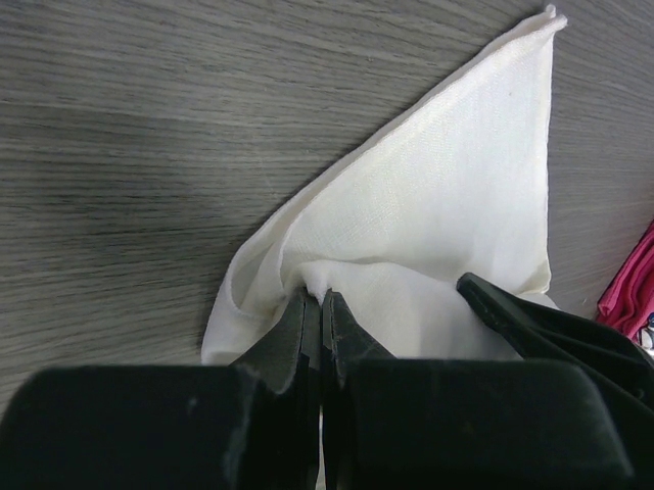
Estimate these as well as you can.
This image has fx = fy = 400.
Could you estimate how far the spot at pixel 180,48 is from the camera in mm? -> 101
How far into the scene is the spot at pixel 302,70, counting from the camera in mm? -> 123
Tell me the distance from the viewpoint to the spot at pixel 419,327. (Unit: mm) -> 180
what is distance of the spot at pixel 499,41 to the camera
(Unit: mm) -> 169
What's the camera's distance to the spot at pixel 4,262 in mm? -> 98
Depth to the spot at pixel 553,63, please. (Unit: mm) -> 201
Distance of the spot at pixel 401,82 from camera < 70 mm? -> no
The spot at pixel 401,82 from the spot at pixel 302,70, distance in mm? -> 43
